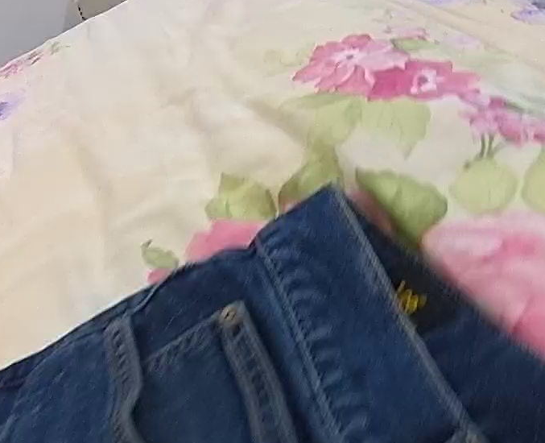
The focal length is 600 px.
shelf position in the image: No shelf in view
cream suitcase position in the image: Can't see any cream suitcase
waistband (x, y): [311, 391]
